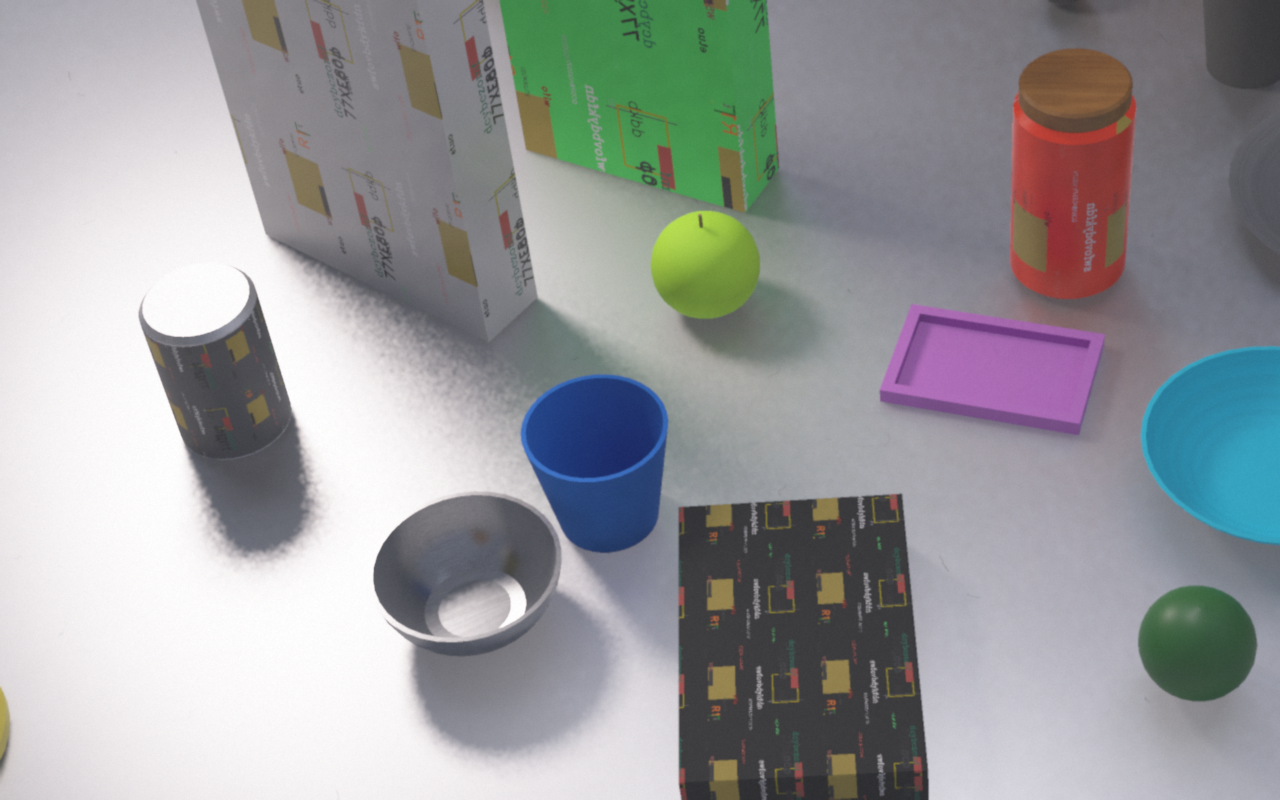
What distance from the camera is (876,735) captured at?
3.842 feet

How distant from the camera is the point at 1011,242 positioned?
1451mm

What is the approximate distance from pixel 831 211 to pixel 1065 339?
205 mm

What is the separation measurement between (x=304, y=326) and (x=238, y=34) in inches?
7.99

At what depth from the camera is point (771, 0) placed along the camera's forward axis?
5.614ft

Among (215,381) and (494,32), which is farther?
(494,32)

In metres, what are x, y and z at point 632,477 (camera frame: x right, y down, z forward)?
(-0.004, 0.045, 1.279)

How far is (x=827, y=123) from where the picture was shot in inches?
62.97

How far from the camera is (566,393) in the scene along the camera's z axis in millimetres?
1332

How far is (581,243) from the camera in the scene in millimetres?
1536

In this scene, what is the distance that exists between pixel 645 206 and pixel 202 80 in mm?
392

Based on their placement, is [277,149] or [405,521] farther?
[277,149]

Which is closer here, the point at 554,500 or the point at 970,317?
the point at 554,500

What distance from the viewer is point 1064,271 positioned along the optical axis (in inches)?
56.02

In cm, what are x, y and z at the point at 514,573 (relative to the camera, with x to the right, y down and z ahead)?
(-7.5, 10.3, 132.3)

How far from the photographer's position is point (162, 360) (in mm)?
1365

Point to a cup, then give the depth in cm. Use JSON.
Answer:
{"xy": [595, 446], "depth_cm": 135.9}

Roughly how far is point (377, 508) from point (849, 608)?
0.320 metres

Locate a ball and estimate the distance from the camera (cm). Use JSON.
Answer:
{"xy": [1197, 643], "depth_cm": 117.5}
